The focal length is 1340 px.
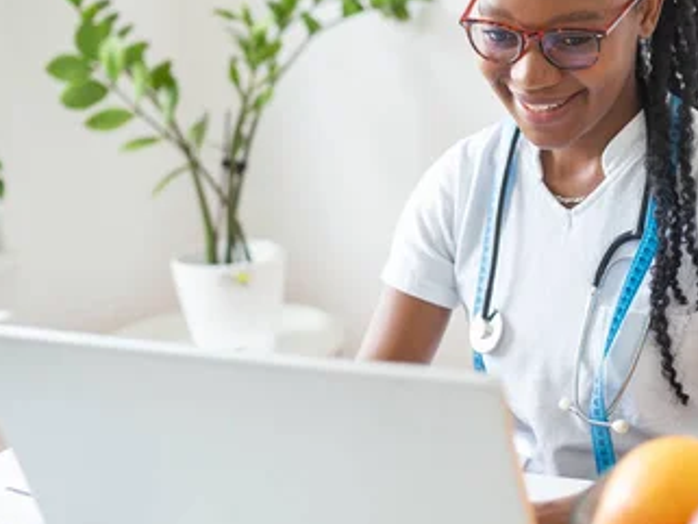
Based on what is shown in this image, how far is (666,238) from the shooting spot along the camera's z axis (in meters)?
1.48

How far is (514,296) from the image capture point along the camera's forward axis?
1.57 metres

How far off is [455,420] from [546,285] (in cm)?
77

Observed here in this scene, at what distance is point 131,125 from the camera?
297 centimetres

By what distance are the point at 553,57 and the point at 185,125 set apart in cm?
183

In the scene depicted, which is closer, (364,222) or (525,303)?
(525,303)

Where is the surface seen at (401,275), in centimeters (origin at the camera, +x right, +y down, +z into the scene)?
(6, 2, 167)

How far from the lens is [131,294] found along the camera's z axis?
9.97 feet

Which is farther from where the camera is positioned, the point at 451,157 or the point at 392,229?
the point at 392,229

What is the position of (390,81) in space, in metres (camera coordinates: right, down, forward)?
(0.09, -0.40, 2.94)

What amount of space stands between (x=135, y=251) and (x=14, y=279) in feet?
1.23

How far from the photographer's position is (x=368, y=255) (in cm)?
306

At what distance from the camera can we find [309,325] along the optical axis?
2879 mm

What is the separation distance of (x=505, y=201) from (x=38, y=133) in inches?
55.2

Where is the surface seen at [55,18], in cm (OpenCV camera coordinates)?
(-59, -49, 276)

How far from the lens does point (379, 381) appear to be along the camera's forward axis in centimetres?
81

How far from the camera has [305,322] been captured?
2.90 meters

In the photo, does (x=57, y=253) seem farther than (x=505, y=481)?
Yes

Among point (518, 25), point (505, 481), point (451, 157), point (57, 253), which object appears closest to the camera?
point (505, 481)

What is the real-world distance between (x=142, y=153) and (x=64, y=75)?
553 mm

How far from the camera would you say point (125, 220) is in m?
2.99

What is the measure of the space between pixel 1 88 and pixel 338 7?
741 mm

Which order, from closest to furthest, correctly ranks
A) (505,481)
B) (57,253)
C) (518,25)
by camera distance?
(505,481), (518,25), (57,253)
